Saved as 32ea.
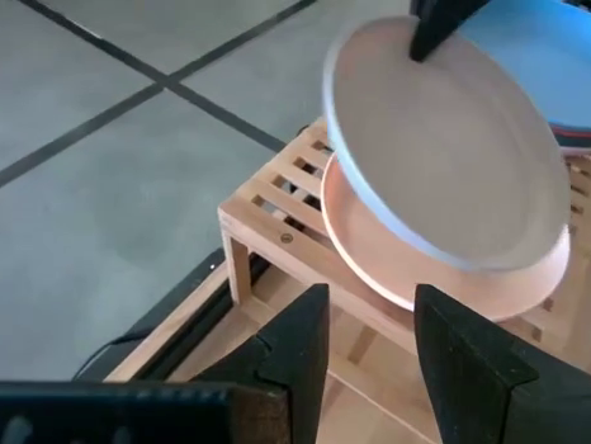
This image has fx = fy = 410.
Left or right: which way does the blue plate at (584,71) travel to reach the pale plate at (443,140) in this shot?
left

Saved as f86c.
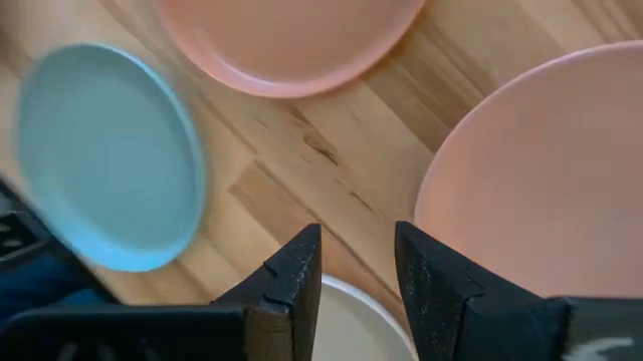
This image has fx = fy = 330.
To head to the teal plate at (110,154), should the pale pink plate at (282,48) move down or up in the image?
down

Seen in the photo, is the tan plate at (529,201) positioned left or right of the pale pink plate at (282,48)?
right

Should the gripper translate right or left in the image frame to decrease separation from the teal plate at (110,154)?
left

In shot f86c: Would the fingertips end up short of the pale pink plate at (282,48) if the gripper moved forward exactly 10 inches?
no

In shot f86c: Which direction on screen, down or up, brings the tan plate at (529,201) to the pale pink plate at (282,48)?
up

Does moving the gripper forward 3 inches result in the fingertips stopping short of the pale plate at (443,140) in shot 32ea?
yes

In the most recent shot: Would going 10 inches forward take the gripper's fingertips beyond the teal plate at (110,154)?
yes

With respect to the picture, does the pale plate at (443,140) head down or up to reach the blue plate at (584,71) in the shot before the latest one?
up

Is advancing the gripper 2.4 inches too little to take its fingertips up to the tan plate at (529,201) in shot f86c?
yes

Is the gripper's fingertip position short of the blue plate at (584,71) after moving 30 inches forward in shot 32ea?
no

